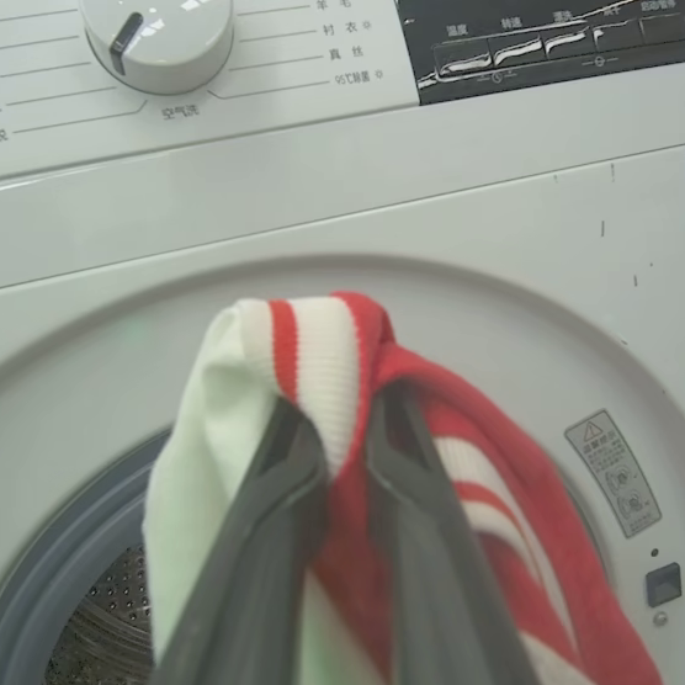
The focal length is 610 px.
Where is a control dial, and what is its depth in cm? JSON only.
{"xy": [157, 10], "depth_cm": 21.6}
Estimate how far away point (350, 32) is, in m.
0.25
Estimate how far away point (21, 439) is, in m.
0.26
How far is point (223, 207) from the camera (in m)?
0.25
